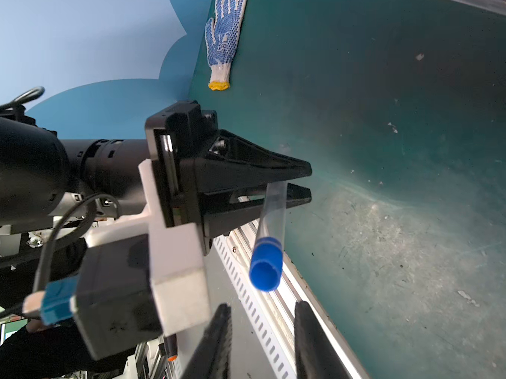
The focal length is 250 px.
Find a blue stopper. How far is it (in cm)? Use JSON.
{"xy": [265, 268], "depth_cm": 10.6}
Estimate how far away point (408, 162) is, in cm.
23.0
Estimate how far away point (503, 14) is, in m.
0.18
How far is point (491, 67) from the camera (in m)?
0.19
